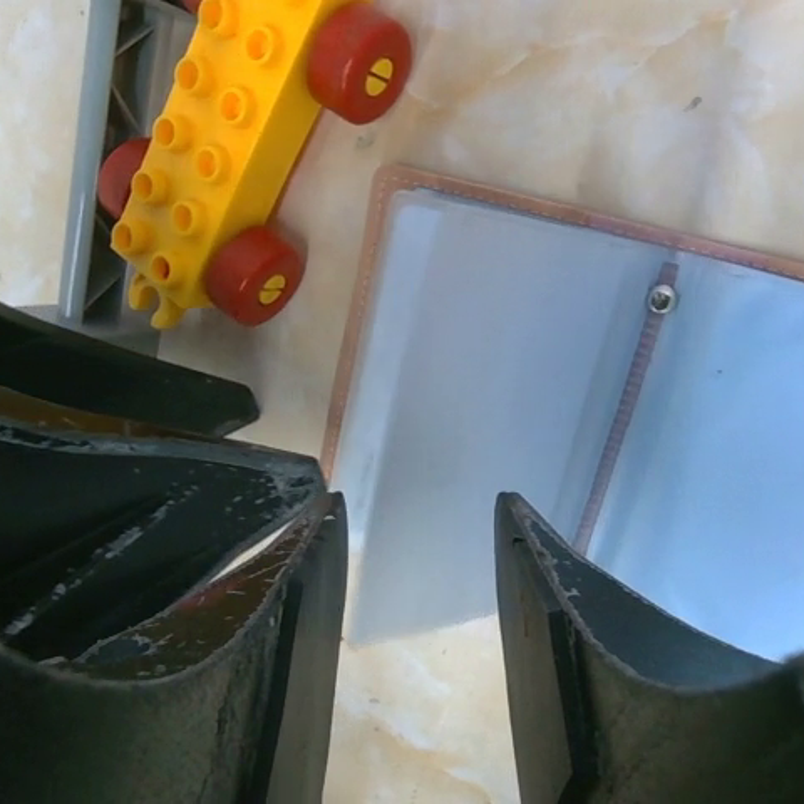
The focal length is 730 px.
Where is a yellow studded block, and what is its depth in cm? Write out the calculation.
Position in the image: (235, 121)
Endpoints: (155, 125), (286, 176)
Apparent size = sqrt((286 - 155)**2 + (176 - 125)**2) = 141 px
True size ~ 3.6 cm
Distance from the camera = focal length * true size / apparent size = 730 * 3.6 / 141 = 18.6 cm
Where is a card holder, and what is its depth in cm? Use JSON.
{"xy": [749, 411], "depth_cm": 17.1}
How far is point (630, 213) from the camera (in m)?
0.17
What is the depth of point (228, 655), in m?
0.07
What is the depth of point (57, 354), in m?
0.19
